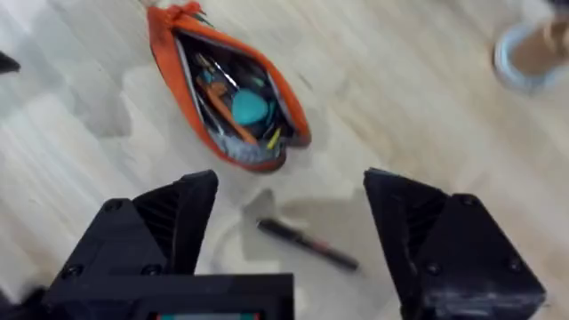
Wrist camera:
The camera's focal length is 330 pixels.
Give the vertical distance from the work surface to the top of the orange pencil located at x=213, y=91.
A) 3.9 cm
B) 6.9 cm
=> A)
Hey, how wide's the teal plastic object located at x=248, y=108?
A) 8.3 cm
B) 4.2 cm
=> B)
